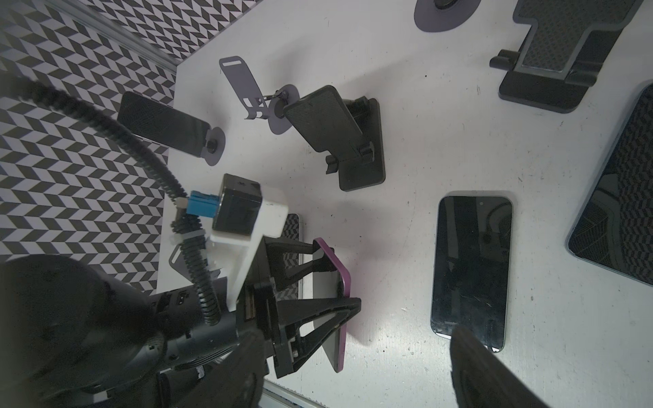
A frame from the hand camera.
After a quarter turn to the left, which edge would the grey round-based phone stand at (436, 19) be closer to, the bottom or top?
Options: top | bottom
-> top
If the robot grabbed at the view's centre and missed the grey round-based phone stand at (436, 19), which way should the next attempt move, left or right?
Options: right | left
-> right
